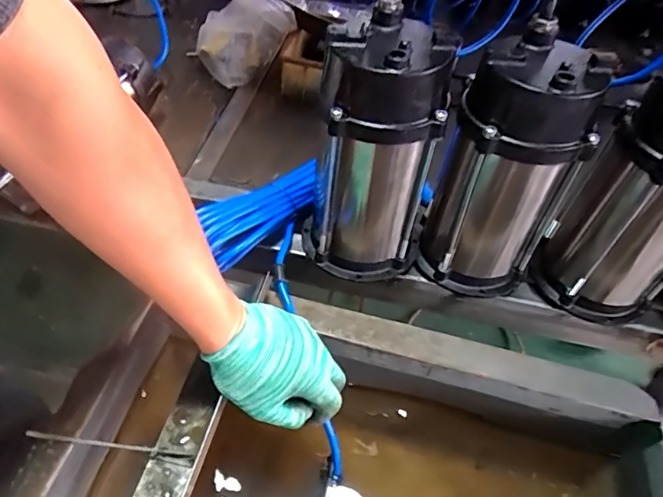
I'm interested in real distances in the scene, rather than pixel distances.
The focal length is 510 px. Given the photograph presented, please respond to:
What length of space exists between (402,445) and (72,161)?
50.3 centimetres

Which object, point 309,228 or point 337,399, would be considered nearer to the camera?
point 337,399

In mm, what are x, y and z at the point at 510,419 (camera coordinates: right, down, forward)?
(203, 195, 576)

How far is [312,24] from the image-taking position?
83.9 centimetres

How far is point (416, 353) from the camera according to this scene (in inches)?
21.22

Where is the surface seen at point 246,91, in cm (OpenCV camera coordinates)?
(-14.4, -26.2, 86.1)

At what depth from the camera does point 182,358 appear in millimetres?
611

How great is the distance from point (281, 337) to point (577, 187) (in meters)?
0.381

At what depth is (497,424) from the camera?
0.589m

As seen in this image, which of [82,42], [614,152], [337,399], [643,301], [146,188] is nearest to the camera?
[82,42]

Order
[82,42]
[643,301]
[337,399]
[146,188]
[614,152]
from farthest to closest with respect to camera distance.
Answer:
[643,301], [614,152], [337,399], [146,188], [82,42]

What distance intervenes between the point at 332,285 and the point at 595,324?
313mm

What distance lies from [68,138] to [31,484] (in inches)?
12.08

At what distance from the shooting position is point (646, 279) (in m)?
0.556

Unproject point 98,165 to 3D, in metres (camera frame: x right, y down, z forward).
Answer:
(-0.137, -0.048, 0.294)

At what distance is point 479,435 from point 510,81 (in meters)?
0.396

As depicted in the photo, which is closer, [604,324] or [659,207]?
[659,207]

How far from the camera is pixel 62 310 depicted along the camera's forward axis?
1454 millimetres

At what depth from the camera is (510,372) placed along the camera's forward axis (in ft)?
1.747

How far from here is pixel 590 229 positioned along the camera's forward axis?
0.563 meters

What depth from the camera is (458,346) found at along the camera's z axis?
0.545 metres

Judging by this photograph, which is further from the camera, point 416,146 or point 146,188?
point 416,146

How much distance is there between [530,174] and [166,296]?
1.118 feet
